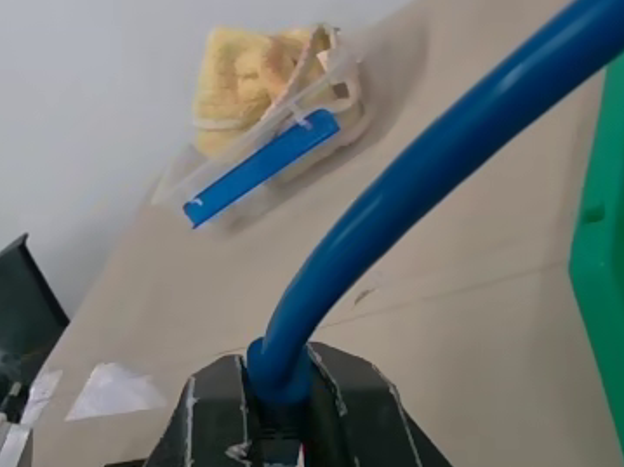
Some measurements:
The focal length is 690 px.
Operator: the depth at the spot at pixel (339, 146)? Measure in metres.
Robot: Roughly 0.534m.
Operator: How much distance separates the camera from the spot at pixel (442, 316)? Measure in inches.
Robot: Depth: 12.7in.
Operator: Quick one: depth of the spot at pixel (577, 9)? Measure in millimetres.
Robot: Approximately 62mm.
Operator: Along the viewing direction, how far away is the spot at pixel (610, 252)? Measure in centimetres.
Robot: Estimated at 17.8cm.
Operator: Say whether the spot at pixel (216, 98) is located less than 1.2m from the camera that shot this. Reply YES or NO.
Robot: YES
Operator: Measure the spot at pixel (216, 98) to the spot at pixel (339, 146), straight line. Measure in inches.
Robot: Just about 4.3in.
